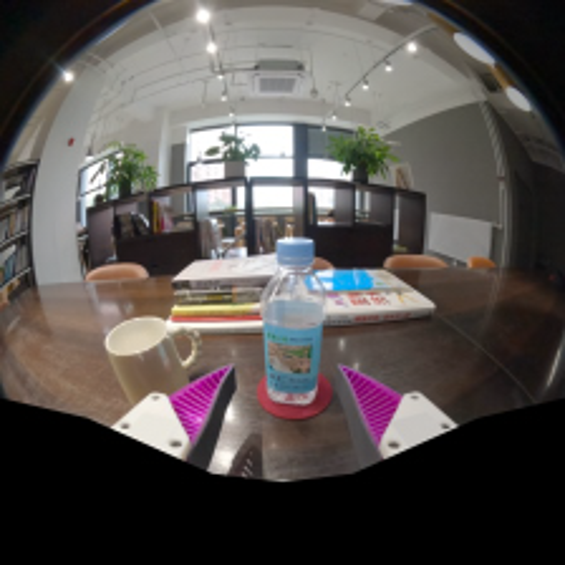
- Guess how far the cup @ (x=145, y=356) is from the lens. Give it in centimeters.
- 16.6 centimeters.
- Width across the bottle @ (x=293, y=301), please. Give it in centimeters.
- 5.0 centimeters.
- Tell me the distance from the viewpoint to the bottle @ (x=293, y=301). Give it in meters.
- 0.176 meters.
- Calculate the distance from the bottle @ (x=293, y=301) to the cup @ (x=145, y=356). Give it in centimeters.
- 14.7 centimeters.
